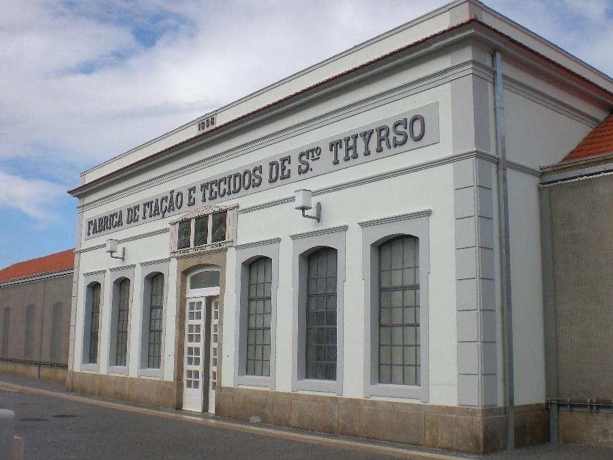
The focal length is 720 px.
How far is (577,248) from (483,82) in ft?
9.71

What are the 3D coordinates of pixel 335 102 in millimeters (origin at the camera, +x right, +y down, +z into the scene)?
(525, -2343, 13203)

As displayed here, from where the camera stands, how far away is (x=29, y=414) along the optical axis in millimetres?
14984

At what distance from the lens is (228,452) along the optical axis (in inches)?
404

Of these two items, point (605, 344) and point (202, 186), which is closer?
point (605, 344)

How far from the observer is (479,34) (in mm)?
10898

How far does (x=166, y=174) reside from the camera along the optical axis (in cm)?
1805

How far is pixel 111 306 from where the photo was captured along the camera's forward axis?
19609mm

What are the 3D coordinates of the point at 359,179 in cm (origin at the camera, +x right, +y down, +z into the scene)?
(90, -86, 1241)

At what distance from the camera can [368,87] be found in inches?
495

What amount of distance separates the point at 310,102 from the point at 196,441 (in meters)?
6.46

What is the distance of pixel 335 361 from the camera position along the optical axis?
1284 cm

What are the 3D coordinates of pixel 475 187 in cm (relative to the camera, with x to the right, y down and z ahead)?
(250, -63, 1065)

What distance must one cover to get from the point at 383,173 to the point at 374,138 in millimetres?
718

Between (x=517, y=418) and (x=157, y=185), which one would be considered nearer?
(x=517, y=418)

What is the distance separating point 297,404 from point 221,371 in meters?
2.64

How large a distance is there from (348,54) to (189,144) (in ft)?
16.8

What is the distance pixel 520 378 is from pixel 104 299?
499 inches

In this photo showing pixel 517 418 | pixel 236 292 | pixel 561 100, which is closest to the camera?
pixel 517 418

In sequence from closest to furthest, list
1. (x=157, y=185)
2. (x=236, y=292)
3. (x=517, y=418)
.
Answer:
1. (x=517, y=418)
2. (x=236, y=292)
3. (x=157, y=185)

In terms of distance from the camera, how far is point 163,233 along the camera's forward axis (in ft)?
58.2

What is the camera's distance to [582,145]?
12.7 meters

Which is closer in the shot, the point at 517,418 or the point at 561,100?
the point at 517,418
